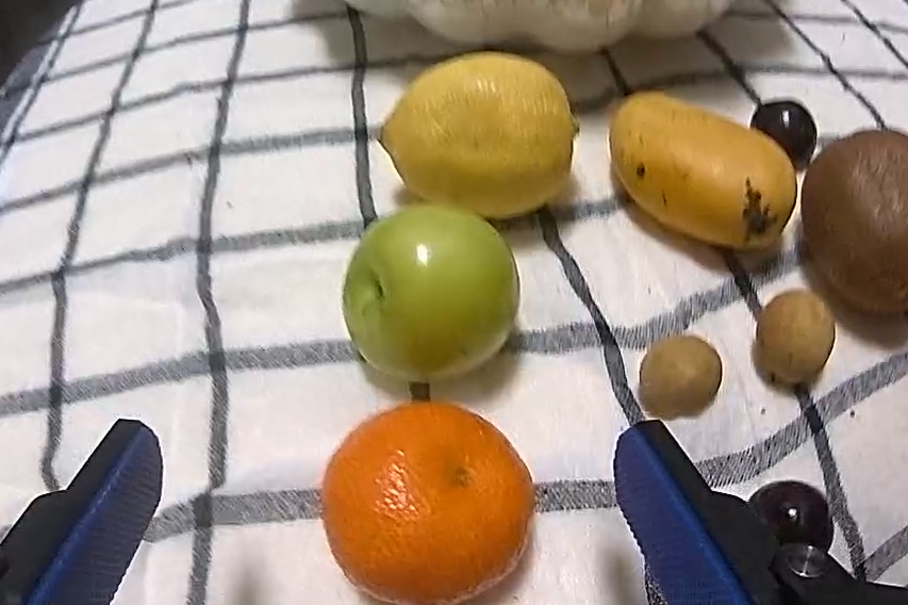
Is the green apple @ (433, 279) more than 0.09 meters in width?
No.

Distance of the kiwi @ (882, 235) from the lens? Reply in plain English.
From the lens, the kiwi @ (882, 235) is about 0.154 meters away.

